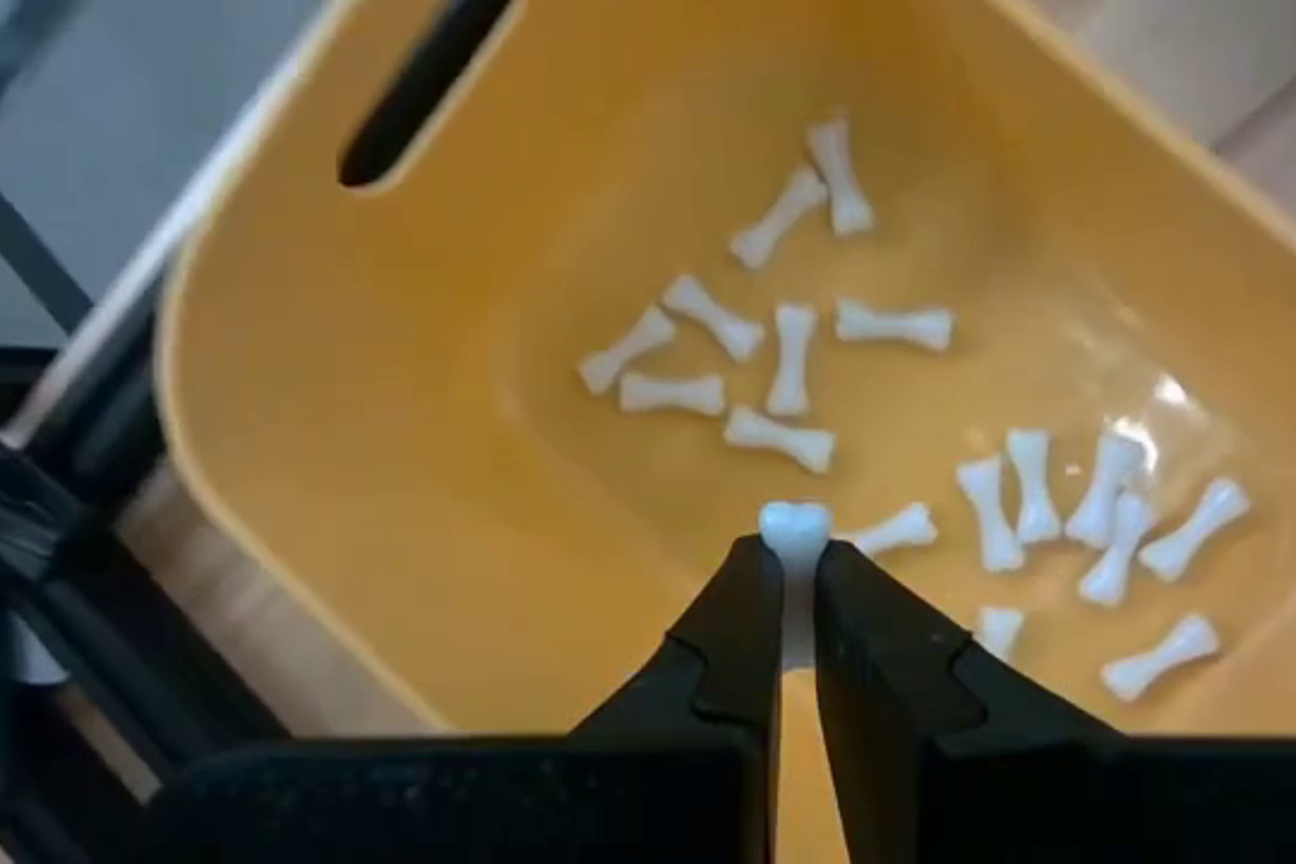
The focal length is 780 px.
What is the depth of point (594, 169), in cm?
17.3
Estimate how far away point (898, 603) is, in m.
0.08
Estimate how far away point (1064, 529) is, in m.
0.17
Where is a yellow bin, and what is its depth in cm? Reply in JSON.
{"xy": [493, 519], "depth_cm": 16.2}
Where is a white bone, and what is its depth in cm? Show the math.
Location: (1191, 639)
Opposite edges: (1109, 687), (1213, 627)
Span in pixels = √((1213 - 1109)² + (687 - 627)²) = 120 px
Physical span ≈ 2.5 cm
Depth = focal length × physical span / span in pixels = 780 × 2.5 / 120 = 16.2 cm
